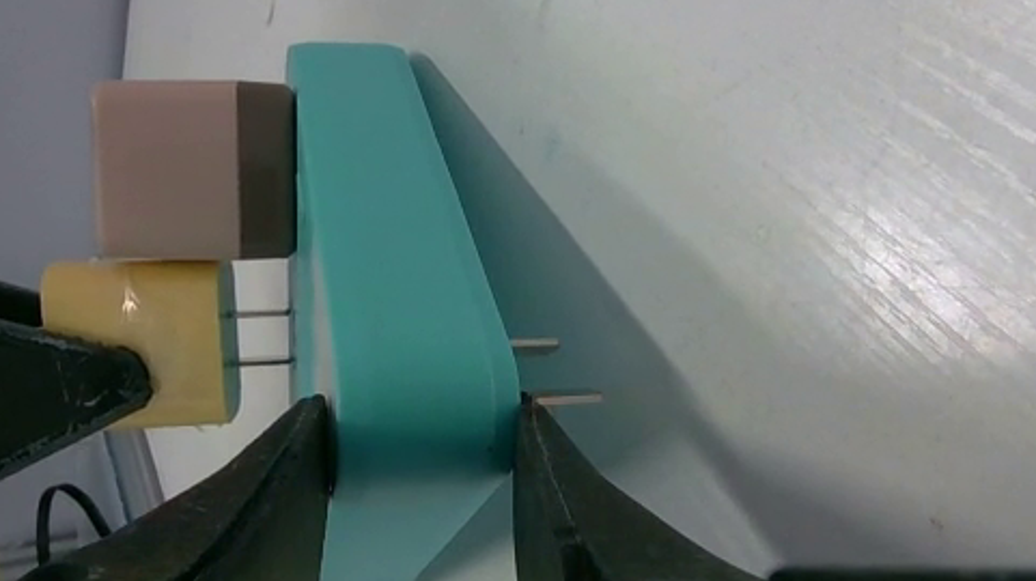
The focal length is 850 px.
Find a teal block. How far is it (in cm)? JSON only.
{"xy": [403, 345], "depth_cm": 13.6}
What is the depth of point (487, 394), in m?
0.135
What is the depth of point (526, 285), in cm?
18.9
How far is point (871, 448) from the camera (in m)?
0.121
